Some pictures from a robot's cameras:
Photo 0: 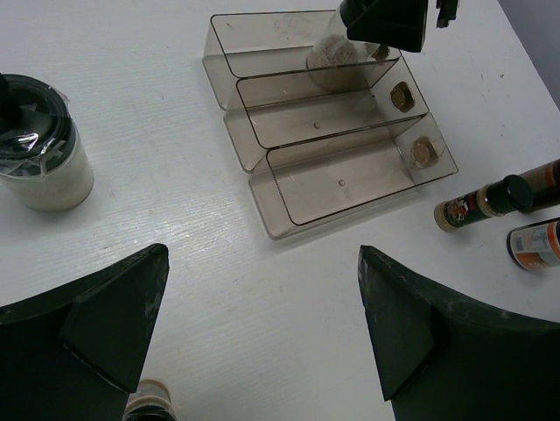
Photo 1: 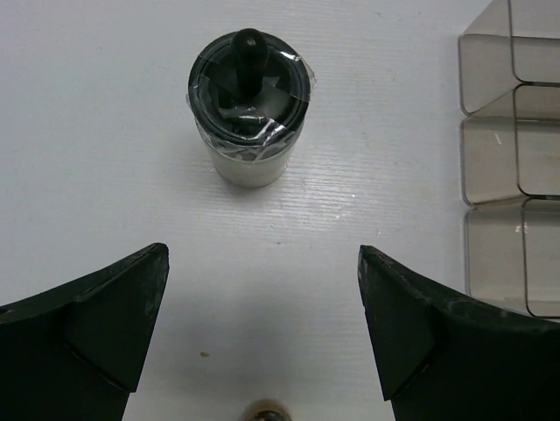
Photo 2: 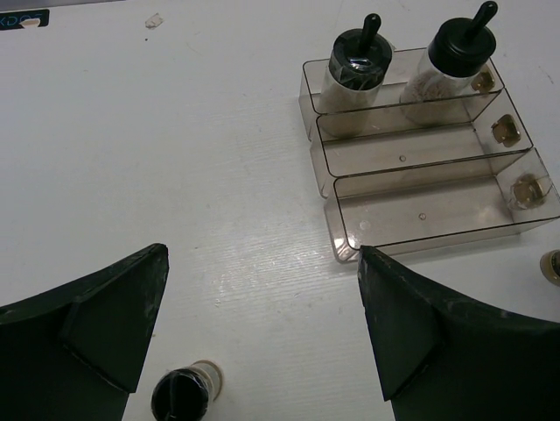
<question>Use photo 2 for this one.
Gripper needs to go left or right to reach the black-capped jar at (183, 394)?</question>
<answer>That's left.</answer>
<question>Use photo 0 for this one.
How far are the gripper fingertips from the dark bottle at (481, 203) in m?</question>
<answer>0.346 metres.</answer>
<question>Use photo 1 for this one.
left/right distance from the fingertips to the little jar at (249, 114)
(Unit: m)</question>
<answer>0.007 metres to the left or so.</answer>
